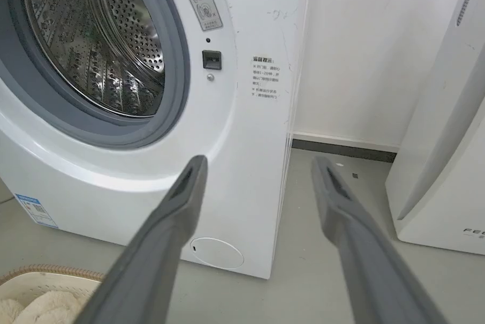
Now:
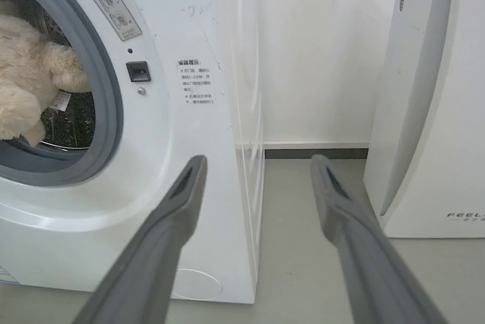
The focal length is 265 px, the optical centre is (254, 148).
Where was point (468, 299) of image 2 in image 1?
[469, 310]
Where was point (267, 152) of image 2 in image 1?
[294, 141]
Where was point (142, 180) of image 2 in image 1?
[191, 155]
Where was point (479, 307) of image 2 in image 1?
[478, 320]
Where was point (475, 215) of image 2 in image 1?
out of view
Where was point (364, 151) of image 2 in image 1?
[392, 155]
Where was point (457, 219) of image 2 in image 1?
[473, 235]
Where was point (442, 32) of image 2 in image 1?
out of view
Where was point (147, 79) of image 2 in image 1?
[218, 67]
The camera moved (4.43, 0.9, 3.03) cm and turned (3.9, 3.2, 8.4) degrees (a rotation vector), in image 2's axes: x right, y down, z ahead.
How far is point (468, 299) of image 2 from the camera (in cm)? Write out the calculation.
In image 1: (469, 310)
Lens distortion: too large to triangulate
Depth ≈ 51.6 cm
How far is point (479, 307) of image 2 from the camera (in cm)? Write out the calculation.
In image 1: (478, 320)
Lens distortion: too large to triangulate
Depth ≈ 50.0 cm
